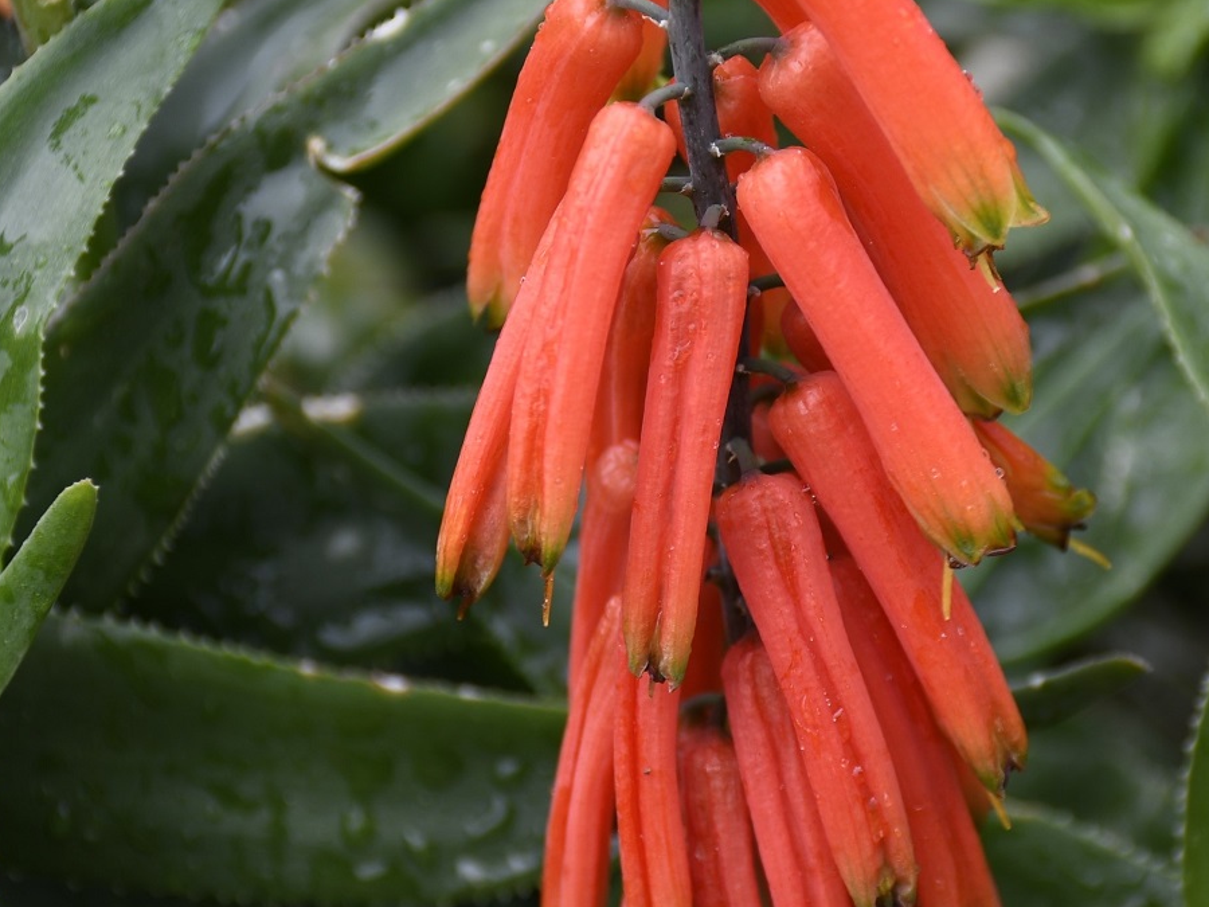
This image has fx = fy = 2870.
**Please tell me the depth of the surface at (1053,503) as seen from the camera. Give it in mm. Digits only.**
250

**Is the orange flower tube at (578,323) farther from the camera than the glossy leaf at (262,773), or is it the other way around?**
glossy leaf

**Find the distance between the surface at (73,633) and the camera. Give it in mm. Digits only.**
284

